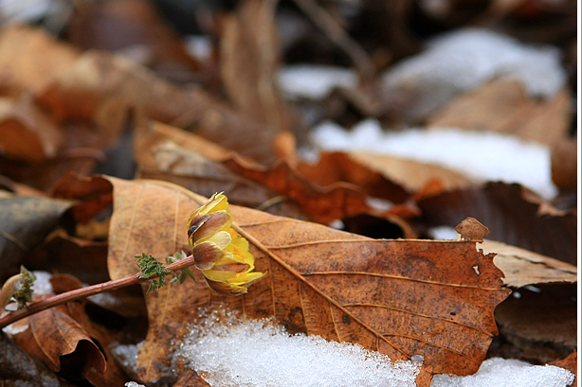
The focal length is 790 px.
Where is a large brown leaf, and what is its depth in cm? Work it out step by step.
Pixel: (318, 283)
Endpoints: (111, 249), (492, 311)
Apparent span = √((492 − 111)² + (311 − 249)²) = 386 px
Real span ≈ 13.6 cm
Distance = focal length × real span ÷ apparent span = 790 × 13.6 ÷ 386 = 27.8 cm
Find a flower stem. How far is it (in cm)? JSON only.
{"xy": [55, 301], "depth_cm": 26.8}
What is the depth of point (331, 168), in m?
0.392
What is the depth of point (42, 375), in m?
0.284
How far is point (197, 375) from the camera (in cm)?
27.6
